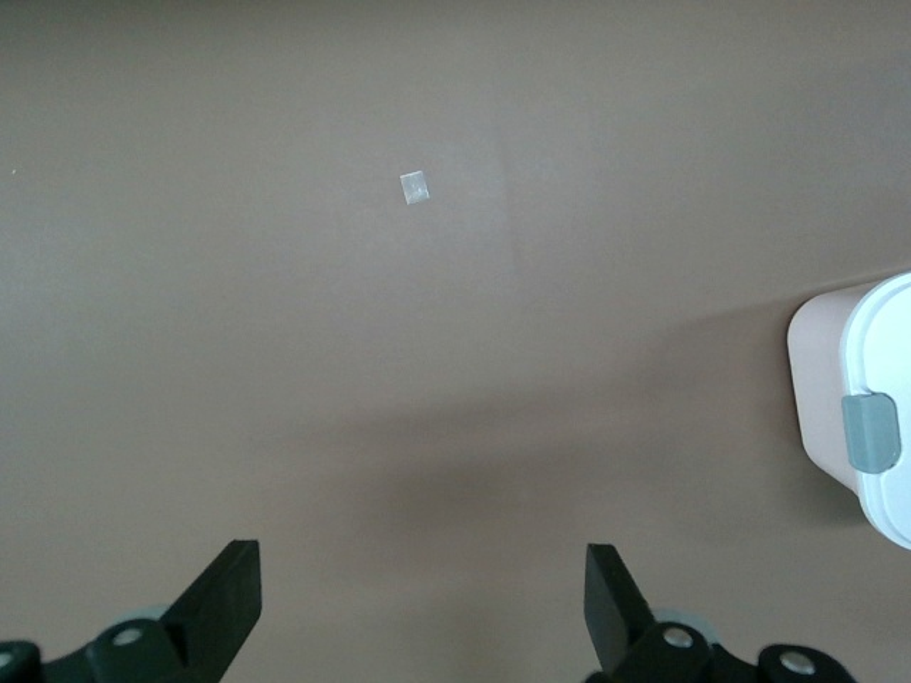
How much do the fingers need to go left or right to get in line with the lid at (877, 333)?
right by 13.4 inches
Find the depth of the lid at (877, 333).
approximately 17.1 inches
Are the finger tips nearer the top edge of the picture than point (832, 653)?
yes
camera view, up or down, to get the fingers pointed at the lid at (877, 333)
up
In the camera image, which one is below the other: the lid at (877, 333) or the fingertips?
the fingertips
